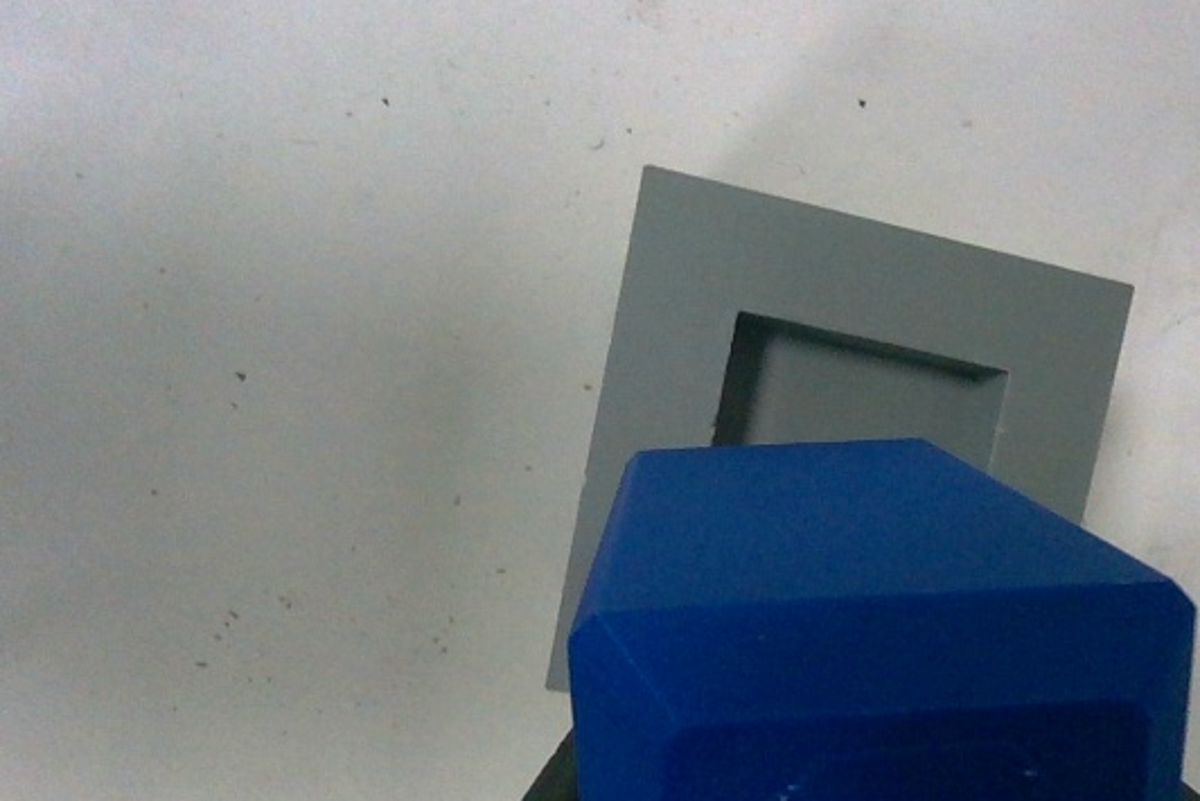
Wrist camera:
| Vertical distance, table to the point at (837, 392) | 2.5 inches. |
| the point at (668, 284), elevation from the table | 3.1 inches. |
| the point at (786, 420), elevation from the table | 2.5 inches. |
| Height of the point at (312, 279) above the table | 0.0 inches. |
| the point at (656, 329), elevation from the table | 3.1 inches. |
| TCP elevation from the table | 5.5 inches. |
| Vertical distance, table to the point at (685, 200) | 3.1 inches. |
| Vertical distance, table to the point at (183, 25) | 0.0 inches. |
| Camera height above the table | 9.3 inches. |
